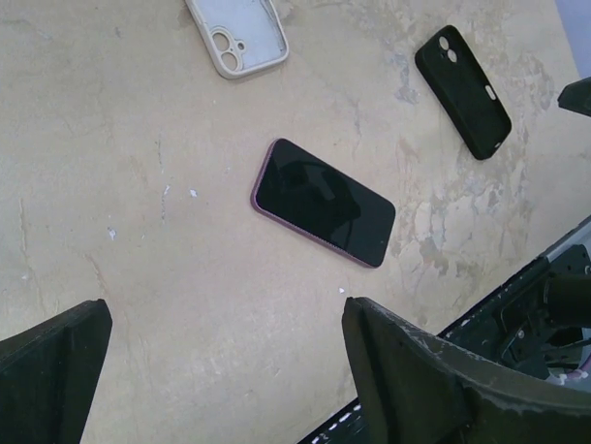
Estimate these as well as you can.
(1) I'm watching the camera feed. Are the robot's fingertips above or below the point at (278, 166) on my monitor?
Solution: below
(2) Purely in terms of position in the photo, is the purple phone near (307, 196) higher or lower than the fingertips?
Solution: higher
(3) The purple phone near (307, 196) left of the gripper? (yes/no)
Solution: no
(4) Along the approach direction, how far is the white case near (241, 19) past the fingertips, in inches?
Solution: 12.1
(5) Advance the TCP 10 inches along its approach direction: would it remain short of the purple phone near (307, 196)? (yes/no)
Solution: no
